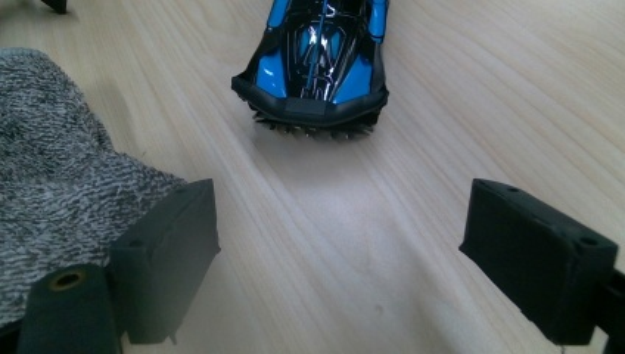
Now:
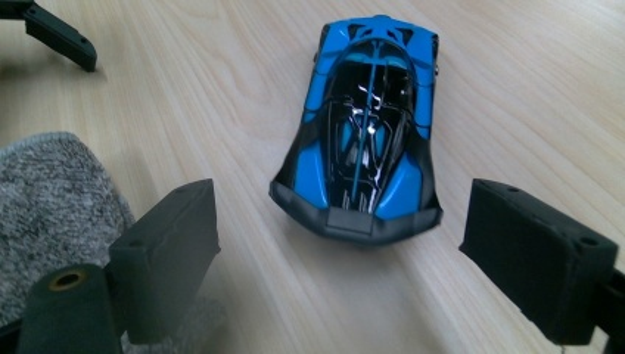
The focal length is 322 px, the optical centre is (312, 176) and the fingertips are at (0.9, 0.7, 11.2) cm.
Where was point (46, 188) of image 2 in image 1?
[19, 97]
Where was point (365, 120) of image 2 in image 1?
[321, 26]
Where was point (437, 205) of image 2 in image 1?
[384, 89]
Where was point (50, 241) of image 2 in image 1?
[27, 145]
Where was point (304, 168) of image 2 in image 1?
[265, 69]
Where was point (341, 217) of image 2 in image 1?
[298, 104]
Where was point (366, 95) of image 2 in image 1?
[322, 5]
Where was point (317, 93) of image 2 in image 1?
[279, 12]
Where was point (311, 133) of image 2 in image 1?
[273, 41]
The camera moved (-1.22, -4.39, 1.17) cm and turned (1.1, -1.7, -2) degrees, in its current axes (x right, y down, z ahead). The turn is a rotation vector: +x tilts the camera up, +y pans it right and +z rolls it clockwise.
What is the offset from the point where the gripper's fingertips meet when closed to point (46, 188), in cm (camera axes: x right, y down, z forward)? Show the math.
Match in image 1: (19, 97)
Lens distortion: small
Corrected for the turn = (19, 97) rotated by (-1.1, 1.7, 2) degrees = (40, 96)
Shift in y = 96 - 188 = -92 px
Pixels from centre = 96 - 176 = -80 px
Depth = (focal length × move down - pixels from centre × move ahead) / shift = (322 × (-4.39) - (-80) × 1.17) / (-92) = (-1413.58 - (-93.6)) / (-92) = -1319.98 / (-92) = 14.3 cm
Right of the camera ≈ -12.0 cm
Down from the camera ≈ 0.5 cm
From the fingertips = (right, down, depth) - fingertips = (-12.0, 0.5, 14.3) - (0.9, 0.7, 11.2) = (-12.9, -0.2, 3.1) cm
Would the fingertips close on that exact spot? no
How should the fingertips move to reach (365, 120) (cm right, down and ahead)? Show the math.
Match in image 1: (321, 26)
Lens distortion: small
Corrected for the turn = (321, 26) rotated by (-1.1, 1.7, 2) degrees = (336, 34)
Shift in y = 34 - 120 = -86 px
Pixels from centre = 34 - 176 = -142 px
Depth = (focal length × move down - pixels from centre × move ahead) / shift = (322 × (-4.39) - (-142) × 1.17) / (-86) = (-1413.58 - (-166.14)) / (-86) = -1247.44 / (-86) = 14.5 cm
Right of the camera = (x - centre x) × depth / focal length = (365 - 312) × 14.5 / 322 = 2.4 cm
Down from the camera = (y - centre y) × depth / focal length = (120 - 176) × 14.5 / 322 = -2.5 cm
From the fingertips = (right, down, depth) - fingertips = (2.4, -2.5, 14.5) - (0.9, 0.7, 11.2) = (1.5, -3.2, 3.3) cm
Would the fingertips close on that exact spot? no
